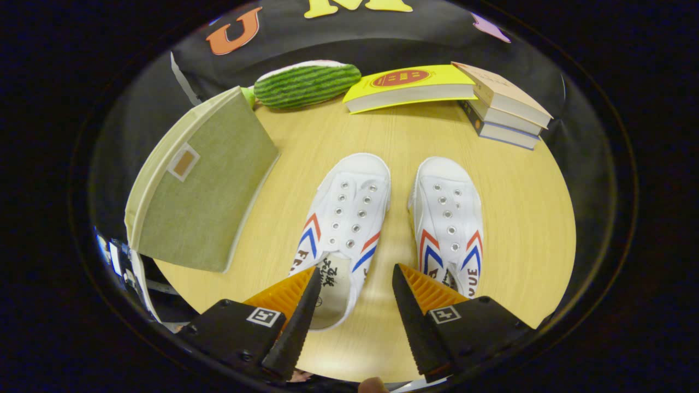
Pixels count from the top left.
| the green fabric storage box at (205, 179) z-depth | 170 millimeters |
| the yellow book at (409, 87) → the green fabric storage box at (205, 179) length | 368 millimeters |
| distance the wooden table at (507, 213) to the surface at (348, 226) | 237 millimeters |
